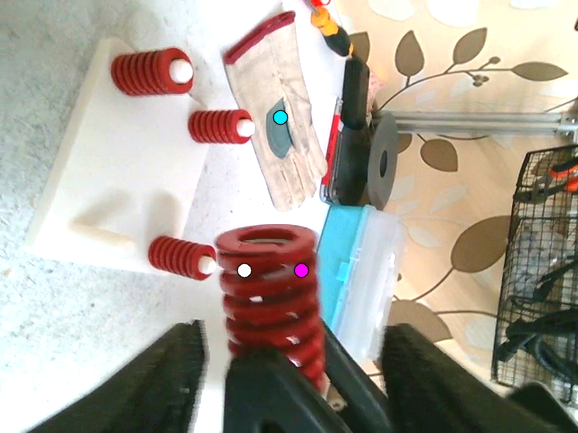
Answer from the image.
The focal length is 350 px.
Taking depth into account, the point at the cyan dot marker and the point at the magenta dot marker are 39.7 centimeters apart.
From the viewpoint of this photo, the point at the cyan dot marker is 46.1 centimeters away.
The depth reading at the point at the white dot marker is 9.3 centimeters.
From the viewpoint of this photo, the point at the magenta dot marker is 9.3 centimeters away.
